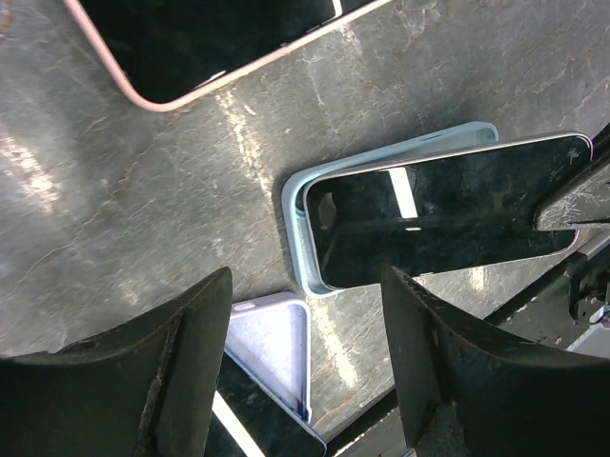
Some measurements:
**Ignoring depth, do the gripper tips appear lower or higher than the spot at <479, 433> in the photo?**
The gripper tips are higher in the photo.

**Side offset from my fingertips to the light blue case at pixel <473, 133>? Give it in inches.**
The arm's lateral step to align the jaws with the light blue case at pixel <473, 133> is 4.1 inches right.

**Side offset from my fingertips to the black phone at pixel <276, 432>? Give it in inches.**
The arm's lateral step to align the jaws with the black phone at pixel <276, 432> is 0.7 inches left.

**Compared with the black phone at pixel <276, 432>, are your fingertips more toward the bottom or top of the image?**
The fingertips are closer to the top edge than the black phone at pixel <276, 432>.

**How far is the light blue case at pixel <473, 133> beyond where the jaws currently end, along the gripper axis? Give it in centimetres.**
Along where the gripper points, the separation between its tips and the light blue case at pixel <473, 133> is 11.3 centimetres.

